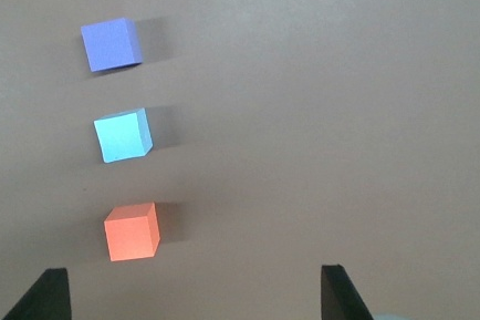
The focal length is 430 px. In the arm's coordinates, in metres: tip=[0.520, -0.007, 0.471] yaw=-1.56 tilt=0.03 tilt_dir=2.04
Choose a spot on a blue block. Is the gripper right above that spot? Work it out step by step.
Blue block: at (124, 132)
Going straight down, the gripper lands at: (221, 117)
Gap right in the picture ≈ -0.129 m
Gap up in the picture ≈ -0.010 m
Picture right, in the arm's axes = (cos(yaw), sin(yaw)) = (cos(-1.56), sin(-1.56)) = (0.011, -1.000)
Picture up, in the arm's axes = (-sin(yaw), cos(yaw)) = (1.000, 0.011)
Move = gap right * picture right + gap up * picture up = -0.129 * (0.011, -1.000) + (-0.010) * (1.000, 0.011) = (-0.011, 0.129) m
New position = tip + move = (0.520, -0.007) + (-0.011, 0.129) = (0.509, 0.122) m
Length of the move = sqrt((-0.011)^2 + 0.129^2) = 0.129 m
Lined up (within 0.02 m)? 0.129 >= 0.02, so no
